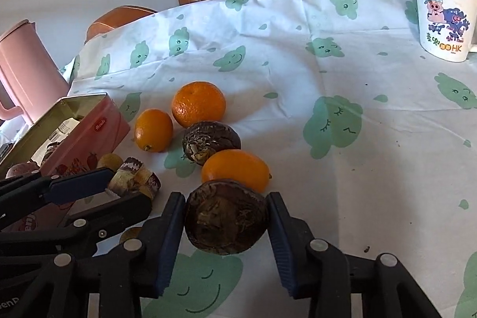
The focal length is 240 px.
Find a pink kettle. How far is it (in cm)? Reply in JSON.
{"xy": [26, 70], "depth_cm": 37.1}
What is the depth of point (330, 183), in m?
0.135
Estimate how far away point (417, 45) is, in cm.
22.3
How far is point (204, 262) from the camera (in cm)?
12.5
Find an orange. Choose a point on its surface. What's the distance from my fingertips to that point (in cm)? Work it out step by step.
Where the fingertips would meet: pixel (225, 203), depth ≈ 12.9 cm
Orange: pixel (197, 102), depth ≈ 19.9 cm
Ahead = object depth − fingertip depth = 19.9 − 12.9 = 7.0 cm
Right of the fingertips ≈ -2.3 cm
Down from the fingertips ≈ -6.5 cm
Total distance = √(ahead² + right² + down²) = √(7.0² + (-2.3)² + (-6.5)²) = 9.8 cm
